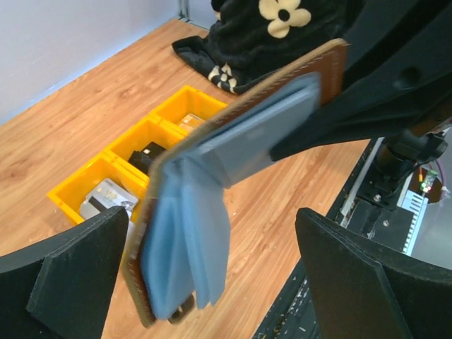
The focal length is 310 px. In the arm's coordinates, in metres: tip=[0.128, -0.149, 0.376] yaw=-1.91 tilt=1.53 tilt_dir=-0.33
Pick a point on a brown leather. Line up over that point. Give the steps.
Brown leather: pixel (323, 61)
Going straight down, the gripper lands at: (208, 210)
Gap right in the picture ≈ 0.045 m
Gap up in the picture ≈ 0.028 m
Picture right, in the arm's axes = (cos(yaw), sin(yaw)) = (cos(-1.91), sin(-1.91)) = (-0.333, -0.943)
Picture up, in the arm's axes = (-sin(yaw), cos(yaw)) = (0.943, -0.333)
Move = gap right × picture right + gap up × picture up = 0.045 × (-0.333, -0.943) + 0.028 × (0.943, -0.333) = (0.011, -0.052) m
Goal = tip + move = (0.128, -0.149) + (0.011, -0.052) = (0.139, -0.201) m
Length of the move = √(0.011² + (-0.052)²) = 0.053 m
Lined up to begin with (within 0.02 m)? 0.053 ≥ 0.02, so no
